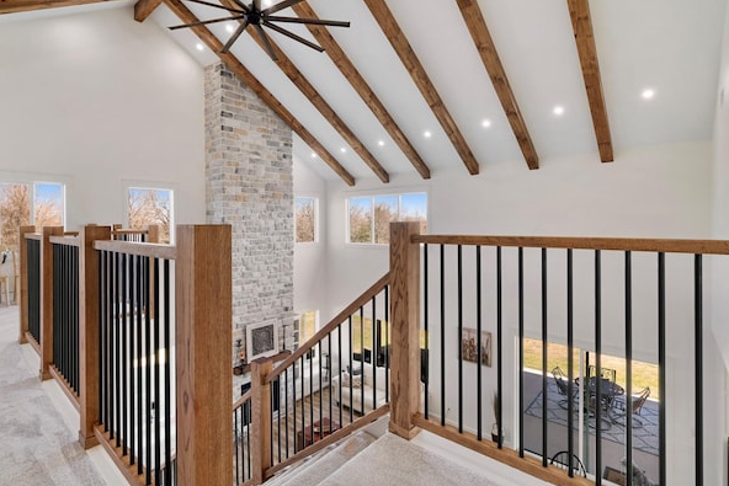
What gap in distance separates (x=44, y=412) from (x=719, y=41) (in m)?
6.16

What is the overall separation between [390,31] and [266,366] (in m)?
3.99

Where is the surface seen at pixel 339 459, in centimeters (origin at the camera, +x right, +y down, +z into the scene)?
(-17, 148, 262)

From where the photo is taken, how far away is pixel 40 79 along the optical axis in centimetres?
521

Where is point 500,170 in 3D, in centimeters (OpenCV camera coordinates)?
(228, -122, 653)

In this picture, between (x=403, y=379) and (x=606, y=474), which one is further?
(x=606, y=474)

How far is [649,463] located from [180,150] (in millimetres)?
8416

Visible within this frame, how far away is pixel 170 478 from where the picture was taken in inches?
54.0

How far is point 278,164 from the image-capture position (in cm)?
756

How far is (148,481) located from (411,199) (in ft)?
22.9

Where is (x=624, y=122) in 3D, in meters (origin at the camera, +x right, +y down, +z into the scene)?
(3.31, -1.53, 4.97)

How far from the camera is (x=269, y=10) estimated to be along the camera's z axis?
10.3 feet

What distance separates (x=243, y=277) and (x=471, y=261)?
4057 mm

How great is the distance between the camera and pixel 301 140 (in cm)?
848

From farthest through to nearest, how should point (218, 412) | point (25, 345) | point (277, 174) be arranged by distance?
1. point (277, 174)
2. point (25, 345)
3. point (218, 412)

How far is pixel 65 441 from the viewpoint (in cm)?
191

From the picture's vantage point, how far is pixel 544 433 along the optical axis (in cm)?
171

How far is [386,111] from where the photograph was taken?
20.3 feet

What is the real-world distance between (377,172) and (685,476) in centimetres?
649

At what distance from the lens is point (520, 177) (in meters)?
6.29

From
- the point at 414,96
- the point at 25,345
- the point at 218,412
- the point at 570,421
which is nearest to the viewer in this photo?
the point at 218,412

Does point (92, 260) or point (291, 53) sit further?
point (291, 53)

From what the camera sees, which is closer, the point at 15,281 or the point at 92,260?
the point at 92,260
